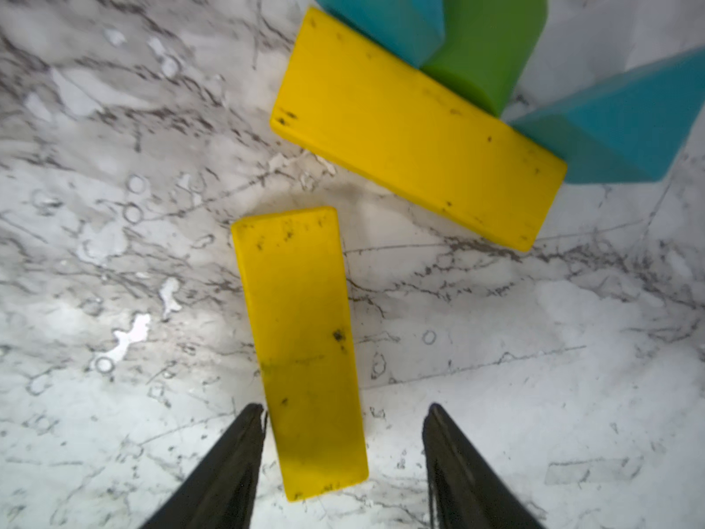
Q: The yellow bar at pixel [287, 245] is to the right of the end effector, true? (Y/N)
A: N
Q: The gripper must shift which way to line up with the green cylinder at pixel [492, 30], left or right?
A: right
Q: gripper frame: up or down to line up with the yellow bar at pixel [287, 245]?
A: up
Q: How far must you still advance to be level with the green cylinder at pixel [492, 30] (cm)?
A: 3.6
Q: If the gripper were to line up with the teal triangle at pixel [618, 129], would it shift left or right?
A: right
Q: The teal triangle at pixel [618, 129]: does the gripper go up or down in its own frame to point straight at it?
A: up
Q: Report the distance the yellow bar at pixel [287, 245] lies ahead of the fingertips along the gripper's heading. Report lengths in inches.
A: 0.5
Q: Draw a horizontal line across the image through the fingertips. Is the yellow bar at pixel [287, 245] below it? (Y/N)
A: N
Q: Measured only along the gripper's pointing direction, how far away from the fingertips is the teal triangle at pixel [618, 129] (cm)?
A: 2.3
